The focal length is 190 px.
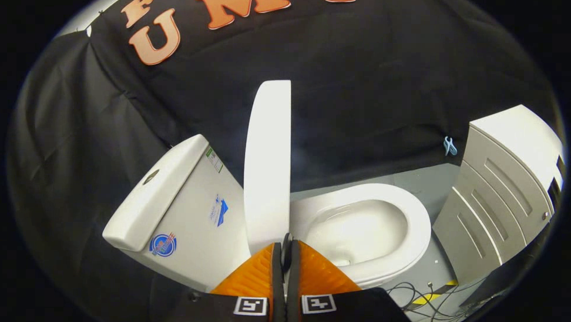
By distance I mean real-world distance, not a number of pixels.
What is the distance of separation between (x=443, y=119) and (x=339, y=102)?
0.71m

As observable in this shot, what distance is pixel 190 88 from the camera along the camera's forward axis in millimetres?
870

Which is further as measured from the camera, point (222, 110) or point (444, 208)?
point (222, 110)

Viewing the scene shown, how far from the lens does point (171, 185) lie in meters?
0.31

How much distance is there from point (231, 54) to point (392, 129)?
97.4 centimetres

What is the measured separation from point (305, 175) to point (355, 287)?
3.928ft

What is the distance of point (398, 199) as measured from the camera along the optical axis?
0.46 m

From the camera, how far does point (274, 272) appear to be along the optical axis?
9.3cm

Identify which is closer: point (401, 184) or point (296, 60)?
point (296, 60)

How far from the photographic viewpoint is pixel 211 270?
31.1cm

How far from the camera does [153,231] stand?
0.23 m

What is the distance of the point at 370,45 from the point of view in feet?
2.31

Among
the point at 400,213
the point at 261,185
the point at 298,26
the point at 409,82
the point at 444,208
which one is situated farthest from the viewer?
the point at 409,82

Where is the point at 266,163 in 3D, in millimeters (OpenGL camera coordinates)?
(-14, -2, -140)

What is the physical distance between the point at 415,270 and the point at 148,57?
5.788ft

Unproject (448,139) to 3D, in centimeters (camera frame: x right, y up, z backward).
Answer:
(104.6, 17.5, -89.9)

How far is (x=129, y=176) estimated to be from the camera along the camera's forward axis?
74.1 centimetres

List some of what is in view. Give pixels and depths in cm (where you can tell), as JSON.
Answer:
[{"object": "white toilet lid", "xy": [268, 166], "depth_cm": 13.9}, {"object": "grey floor", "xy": [435, 184], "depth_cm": 89.9}, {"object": "white seat ring", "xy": [409, 225]}, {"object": "white cabinet", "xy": [497, 196]}, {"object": "bowl", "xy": [362, 231], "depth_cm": 54.9}, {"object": "tank", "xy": [180, 208], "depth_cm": 31.1}]
